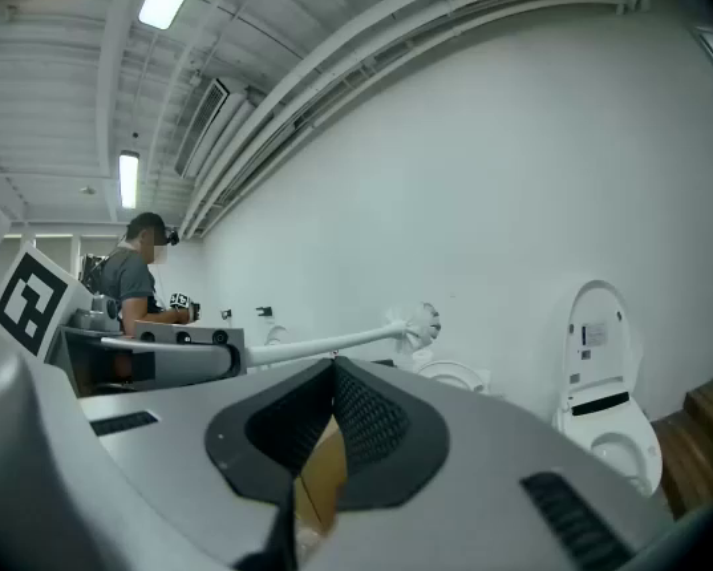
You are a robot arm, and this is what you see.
Who is nearer to the camera, pixel 422,118 or pixel 360,136?
pixel 422,118
Determine the distance from pixel 375,225 to pixel 360,136.
69.5 centimeters
Pixel 207,250 vs pixel 405,89, which is nearer the lens?
pixel 405,89
Distance of pixel 498,340 relative to pixel 405,89?
165.6 centimeters
Which one is closer up, pixel 375,225 or pixel 499,282?
pixel 499,282
How far away does pixel 498,340 sit from the point where this was shot?
93.1 centimeters
